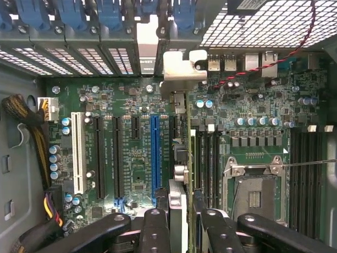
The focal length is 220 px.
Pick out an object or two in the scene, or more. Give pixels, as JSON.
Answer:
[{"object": "gpu", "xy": [179, 188]}]

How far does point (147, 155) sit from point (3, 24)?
0.545 ft

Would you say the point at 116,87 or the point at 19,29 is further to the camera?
the point at 116,87

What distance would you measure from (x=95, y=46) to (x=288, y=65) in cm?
21.5

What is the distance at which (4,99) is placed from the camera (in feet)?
0.541

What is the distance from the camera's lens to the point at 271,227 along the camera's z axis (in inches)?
3.65

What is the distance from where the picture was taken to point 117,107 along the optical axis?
237mm

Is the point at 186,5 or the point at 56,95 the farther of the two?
the point at 56,95

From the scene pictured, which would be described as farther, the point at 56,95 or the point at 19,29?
the point at 56,95

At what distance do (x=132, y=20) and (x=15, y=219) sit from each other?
0.190 metres

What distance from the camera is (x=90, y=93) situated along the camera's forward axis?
23.4 centimetres

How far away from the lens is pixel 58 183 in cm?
23.2

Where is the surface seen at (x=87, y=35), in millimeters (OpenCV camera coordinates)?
(-48, -53, 127)

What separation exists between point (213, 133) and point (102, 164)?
125mm

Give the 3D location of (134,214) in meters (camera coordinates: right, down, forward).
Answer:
(-0.038, 0.100, 0.241)

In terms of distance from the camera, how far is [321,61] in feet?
0.836

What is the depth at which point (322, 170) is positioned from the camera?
26.1 centimetres

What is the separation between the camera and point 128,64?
7.26 inches
